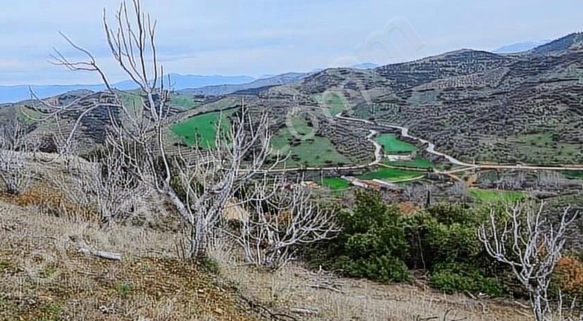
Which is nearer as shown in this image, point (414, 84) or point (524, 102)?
point (524, 102)

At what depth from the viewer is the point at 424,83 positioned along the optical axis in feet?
231

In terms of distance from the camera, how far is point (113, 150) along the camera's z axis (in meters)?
13.5

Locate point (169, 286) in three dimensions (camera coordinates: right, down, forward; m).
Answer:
(-1.50, 1.55, 5.39)

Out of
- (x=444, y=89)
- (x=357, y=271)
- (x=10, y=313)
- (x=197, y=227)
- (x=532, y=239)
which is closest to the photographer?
(x=10, y=313)

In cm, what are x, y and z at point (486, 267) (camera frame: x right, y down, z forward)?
(494, 287, 1307)

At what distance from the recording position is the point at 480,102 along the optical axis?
55.6 metres

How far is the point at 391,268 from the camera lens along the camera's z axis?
12533mm

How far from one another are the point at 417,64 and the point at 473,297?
247ft

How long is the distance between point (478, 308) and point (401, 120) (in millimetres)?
47599

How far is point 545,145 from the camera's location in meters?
41.7

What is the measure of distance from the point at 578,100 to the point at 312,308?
50.4m

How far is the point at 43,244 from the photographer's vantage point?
5921mm

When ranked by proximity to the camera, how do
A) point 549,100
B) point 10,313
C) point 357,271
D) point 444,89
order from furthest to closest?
point 444,89 > point 549,100 > point 357,271 > point 10,313

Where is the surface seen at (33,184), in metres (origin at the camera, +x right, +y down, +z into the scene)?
(-9.17, 0.81, 14.96)

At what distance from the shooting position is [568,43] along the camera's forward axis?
283 ft

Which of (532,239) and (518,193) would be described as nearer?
(532,239)

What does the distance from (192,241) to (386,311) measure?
10.8 feet

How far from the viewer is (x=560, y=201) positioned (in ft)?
89.2

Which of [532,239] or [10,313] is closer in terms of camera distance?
[10,313]

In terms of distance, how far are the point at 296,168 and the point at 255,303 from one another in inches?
1136

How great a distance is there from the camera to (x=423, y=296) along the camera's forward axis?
36.8ft

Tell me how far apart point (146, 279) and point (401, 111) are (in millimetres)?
57825
